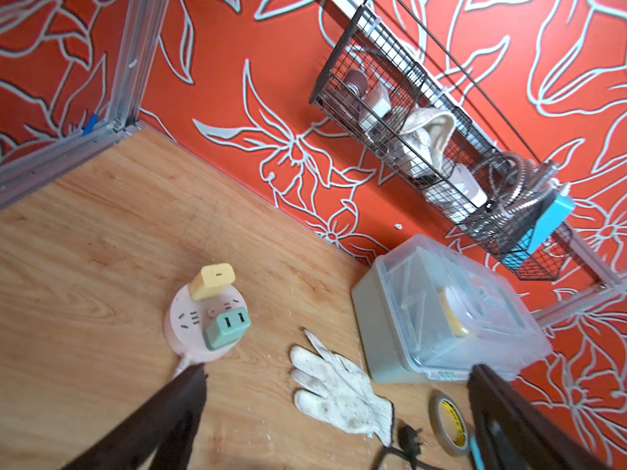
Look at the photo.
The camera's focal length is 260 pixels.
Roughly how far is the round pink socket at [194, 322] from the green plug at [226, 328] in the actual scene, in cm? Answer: 5.7 centimeters.
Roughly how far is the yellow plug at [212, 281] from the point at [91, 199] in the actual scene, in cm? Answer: 21.9 centimeters.
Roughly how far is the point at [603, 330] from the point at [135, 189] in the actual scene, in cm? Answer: 113.9 centimeters.
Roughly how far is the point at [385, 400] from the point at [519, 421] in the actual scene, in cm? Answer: 46.7 centimeters.
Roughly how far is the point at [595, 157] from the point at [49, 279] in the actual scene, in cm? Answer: 93.4 centimeters.
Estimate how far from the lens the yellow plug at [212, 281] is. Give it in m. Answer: 0.345 meters.
